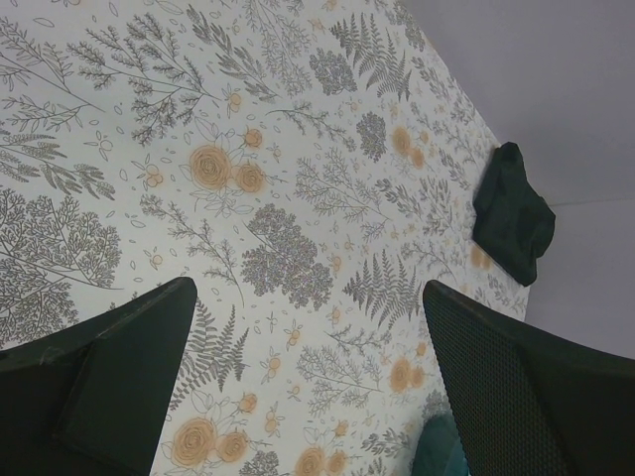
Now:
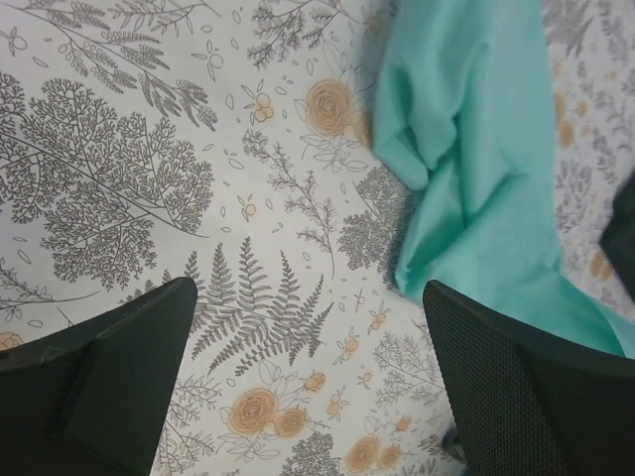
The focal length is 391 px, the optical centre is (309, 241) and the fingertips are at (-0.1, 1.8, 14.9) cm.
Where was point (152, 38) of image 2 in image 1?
[48, 135]
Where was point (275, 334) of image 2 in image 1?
[201, 365]
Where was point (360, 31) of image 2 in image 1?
[224, 105]
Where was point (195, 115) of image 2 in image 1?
[95, 190]
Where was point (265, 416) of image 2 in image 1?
[206, 444]
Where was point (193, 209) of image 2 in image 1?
[106, 267]
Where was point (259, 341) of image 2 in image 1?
[187, 374]
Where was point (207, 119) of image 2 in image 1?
[106, 191]
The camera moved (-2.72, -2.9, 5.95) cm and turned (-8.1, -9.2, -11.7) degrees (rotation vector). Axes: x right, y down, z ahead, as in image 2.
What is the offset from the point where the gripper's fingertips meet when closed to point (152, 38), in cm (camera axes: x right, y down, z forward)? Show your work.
Match in image 1: (48, 135)
Lens distortion: small
Without the rotation = (48, 135) rotated by (8.1, 9.2, 11.7) degrees = (149, 41)
Shift in x = 149 - 152 = -3 px, too small to triangulate
Depth by eye ~ 21.2 cm
Right of the camera ~ -8.7 cm
Down from the camera ~ -11.2 cm
From the fingertips = (right, down, depth) - fingertips = (-8.7, -11.2, 21.2) - (-0.1, 1.8, 14.9) = (-8.6, -13.0, 6.3) cm
If I closed now, would that point be between the fingertips? no
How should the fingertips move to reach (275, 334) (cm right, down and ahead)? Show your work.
Match in image 1: (201, 365)
Lens distortion: small
Without the rotation = (201, 365) rotated by (8.1, 9.2, 11.7) degrees = (252, 287)
Shift in y = 287 - 334 = -47 px
Pixels from centre = 287 - 241 = 46 px
Depth = (focal length * move down - pixels from centre * move ahead) / shift = (391 * (-2.9) - 46 * 5.95) / (-47) = (-1133.9 - 273.7) / (-47) = -1407.6 / (-47) = 29.9 cm
Right of the camera = (x - centre x) * depth / focal length = (275 - 309) * 29.9 / 391 = -2.6 cm
Down from the camera = (y - centre y) * depth / focal length = (334 - 241) * 29.9 / 391 = 7.1 cm
From the fingertips = (right, down, depth) - fingertips = (-2.6, 7.1, 29.9) - (-0.1, 1.8, 14.9) = (-2.5, 5.3, 15.0) cm
If I closed now, would that point be between the fingertips? no
